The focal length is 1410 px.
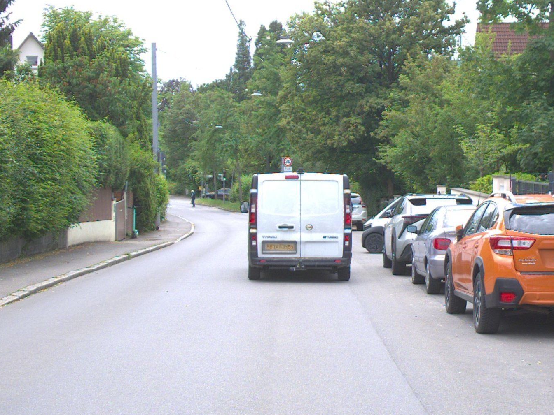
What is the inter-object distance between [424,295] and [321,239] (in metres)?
2.99

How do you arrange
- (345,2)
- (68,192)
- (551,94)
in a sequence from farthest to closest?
(345,2), (551,94), (68,192)

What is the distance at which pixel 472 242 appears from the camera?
1747 centimetres

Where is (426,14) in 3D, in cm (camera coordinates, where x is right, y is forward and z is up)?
(802, 7589, 1033)

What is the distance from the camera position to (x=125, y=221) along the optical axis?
4672 cm

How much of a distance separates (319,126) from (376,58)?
7.63 m

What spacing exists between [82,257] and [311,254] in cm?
1036

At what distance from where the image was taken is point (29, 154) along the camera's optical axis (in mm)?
27395

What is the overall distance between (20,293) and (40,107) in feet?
26.3

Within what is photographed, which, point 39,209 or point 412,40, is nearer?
point 39,209

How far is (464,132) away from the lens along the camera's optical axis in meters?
57.3

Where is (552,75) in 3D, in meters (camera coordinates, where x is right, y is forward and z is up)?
(8.00, 40.82, 3.81)

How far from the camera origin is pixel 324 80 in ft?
251

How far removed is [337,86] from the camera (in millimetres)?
77727

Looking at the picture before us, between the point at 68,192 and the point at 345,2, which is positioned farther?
the point at 345,2

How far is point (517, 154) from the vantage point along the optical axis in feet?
164

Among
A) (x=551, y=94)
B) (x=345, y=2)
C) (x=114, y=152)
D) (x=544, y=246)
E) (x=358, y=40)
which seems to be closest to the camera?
(x=544, y=246)

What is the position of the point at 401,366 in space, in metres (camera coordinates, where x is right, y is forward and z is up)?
(1.13, 12.82, -1.44)

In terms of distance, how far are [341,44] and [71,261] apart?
44.0m

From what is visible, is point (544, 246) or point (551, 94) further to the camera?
point (551, 94)

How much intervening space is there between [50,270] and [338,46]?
1903 inches

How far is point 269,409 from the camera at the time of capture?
10.3 m

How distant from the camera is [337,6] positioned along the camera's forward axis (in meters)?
77.9
